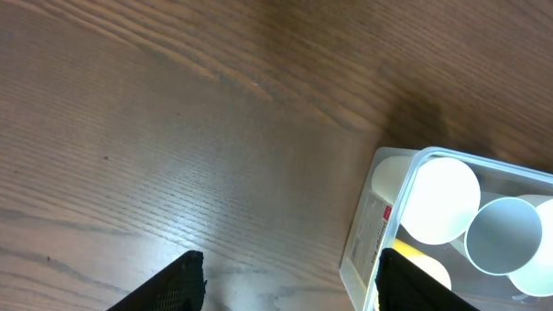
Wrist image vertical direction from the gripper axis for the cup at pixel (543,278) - down
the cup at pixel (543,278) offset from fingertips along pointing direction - 7 inches
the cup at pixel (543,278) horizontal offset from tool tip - right 12 inches
